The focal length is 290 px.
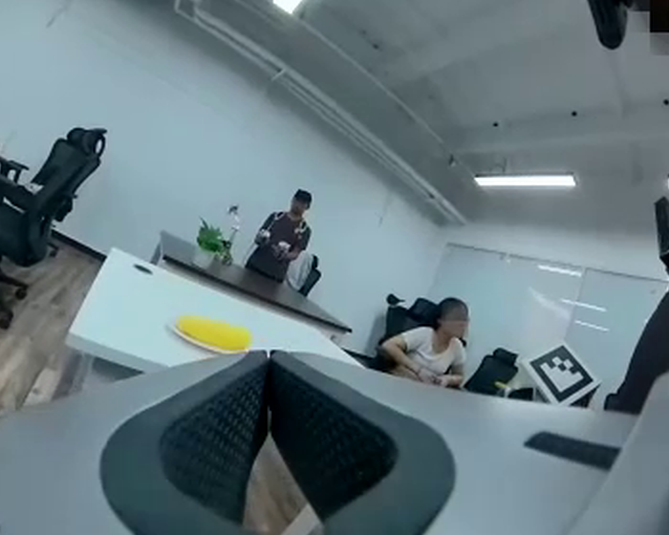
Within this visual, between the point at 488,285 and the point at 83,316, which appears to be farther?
the point at 488,285

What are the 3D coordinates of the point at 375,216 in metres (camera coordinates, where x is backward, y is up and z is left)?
(-4.223, 0.721, -0.610)

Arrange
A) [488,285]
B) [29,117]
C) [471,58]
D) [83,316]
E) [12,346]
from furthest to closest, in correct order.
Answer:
[488,285] > [471,58] > [29,117] > [12,346] > [83,316]

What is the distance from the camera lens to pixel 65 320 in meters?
1.31

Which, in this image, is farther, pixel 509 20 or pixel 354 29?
pixel 354 29

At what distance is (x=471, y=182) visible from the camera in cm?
457.6

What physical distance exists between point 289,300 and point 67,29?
362.4 centimetres

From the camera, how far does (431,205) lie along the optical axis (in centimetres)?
488.2

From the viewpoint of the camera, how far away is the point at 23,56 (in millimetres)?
1339

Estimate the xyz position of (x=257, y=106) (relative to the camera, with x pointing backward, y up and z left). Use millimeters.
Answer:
(-2947, 1894, 856)

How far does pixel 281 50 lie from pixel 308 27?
34.12 inches

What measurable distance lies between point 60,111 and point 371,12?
11.638 ft

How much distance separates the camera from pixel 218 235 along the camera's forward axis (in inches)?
51.53

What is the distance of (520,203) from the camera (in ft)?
13.42

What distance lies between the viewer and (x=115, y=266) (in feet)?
2.10

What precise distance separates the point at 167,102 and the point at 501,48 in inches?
142.63

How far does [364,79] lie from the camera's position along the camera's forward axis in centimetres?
318.9

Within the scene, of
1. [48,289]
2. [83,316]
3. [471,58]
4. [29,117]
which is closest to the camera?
[83,316]

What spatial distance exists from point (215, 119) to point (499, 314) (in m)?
4.39

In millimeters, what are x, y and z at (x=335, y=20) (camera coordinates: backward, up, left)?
(-2616, 2817, -160)

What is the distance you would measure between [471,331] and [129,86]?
5307 millimetres

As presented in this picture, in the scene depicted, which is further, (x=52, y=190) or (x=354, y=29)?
(x=354, y=29)

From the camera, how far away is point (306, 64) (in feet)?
9.69
